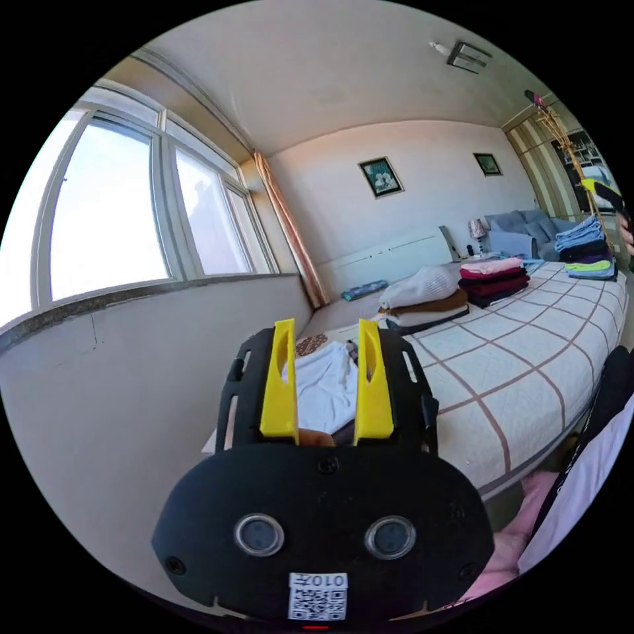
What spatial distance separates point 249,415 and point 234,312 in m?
0.864

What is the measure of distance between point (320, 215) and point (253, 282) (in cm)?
187.9

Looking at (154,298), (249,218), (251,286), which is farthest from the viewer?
(249,218)

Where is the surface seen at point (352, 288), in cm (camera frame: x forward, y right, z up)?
(254.4, 47.0, 49.2)

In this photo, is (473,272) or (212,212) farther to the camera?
(212,212)

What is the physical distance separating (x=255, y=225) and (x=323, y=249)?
1004 millimetres

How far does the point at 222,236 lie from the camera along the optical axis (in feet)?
4.491

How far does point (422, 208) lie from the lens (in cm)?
215.6

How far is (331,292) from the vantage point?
2612mm

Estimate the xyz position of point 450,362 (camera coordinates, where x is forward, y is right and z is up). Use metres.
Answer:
(0.482, 0.409, -0.120)

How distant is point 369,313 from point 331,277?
4.291 feet

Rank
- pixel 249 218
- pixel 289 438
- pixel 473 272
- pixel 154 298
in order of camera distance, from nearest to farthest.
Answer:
pixel 289 438 < pixel 154 298 < pixel 473 272 < pixel 249 218

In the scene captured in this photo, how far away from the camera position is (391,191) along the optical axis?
7.132 ft

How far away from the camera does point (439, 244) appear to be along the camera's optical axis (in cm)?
219.9

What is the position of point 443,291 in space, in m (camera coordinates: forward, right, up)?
(0.676, 0.529, 0.135)

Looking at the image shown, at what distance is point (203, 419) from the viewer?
1.531ft

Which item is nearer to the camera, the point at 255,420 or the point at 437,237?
the point at 255,420

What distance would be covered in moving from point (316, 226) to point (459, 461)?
2789 mm

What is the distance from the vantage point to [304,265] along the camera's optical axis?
2.225 meters

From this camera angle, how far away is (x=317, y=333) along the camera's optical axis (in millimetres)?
1434

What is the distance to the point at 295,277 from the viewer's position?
84.73 inches

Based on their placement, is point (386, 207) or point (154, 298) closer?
point (154, 298)

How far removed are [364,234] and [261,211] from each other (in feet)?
4.836
